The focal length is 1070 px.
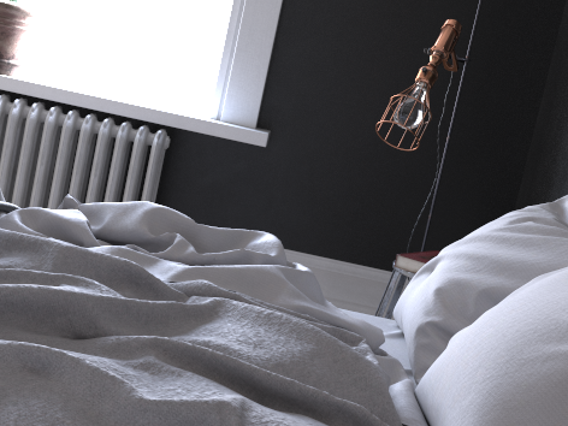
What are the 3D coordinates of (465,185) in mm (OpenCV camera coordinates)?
(936, -139, 5489)

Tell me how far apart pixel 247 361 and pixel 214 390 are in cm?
19

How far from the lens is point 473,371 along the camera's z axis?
1.86 metres

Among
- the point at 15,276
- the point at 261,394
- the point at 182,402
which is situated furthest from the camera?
the point at 15,276

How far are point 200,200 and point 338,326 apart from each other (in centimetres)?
317

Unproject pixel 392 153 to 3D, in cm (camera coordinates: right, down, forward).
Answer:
(56, -31, 548)

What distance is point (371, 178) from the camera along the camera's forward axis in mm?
5499

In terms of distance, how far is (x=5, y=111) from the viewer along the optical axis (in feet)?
17.1

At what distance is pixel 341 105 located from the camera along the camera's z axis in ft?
17.9

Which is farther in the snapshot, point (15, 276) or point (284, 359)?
point (15, 276)

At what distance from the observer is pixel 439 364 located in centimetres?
205

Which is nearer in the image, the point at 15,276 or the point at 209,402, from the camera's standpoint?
the point at 209,402

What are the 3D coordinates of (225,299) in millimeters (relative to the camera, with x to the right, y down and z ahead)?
(-123, 182, 2249)

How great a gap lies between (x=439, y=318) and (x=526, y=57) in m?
3.21

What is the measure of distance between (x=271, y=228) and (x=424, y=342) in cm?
310

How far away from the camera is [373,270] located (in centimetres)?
555

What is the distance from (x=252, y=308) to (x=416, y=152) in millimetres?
3419

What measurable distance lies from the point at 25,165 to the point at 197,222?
926 mm

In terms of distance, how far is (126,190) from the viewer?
16.9 feet

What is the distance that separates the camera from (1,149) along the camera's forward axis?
210 inches

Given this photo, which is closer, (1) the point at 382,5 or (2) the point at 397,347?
(2) the point at 397,347

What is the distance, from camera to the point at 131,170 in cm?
513

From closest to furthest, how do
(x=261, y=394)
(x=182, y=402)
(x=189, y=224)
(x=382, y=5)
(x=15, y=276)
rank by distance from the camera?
1. (x=182, y=402)
2. (x=261, y=394)
3. (x=15, y=276)
4. (x=189, y=224)
5. (x=382, y=5)
